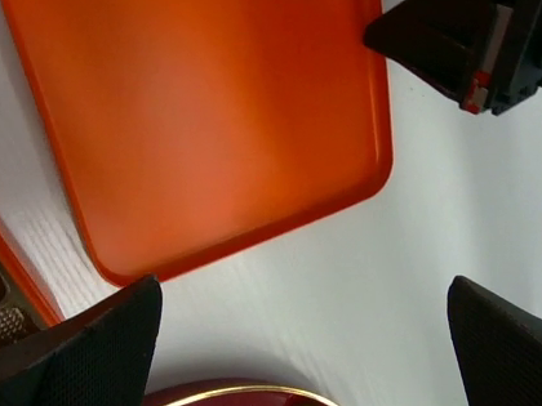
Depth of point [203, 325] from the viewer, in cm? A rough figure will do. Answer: It's about 28 cm away.
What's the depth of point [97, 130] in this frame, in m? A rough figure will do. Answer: Approximately 0.23 m.
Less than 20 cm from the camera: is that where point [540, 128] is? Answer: No
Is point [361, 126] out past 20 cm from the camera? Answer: Yes
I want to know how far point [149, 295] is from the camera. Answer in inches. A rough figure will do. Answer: That's 5 in.
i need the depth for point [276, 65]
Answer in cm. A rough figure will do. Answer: It's 27 cm away.
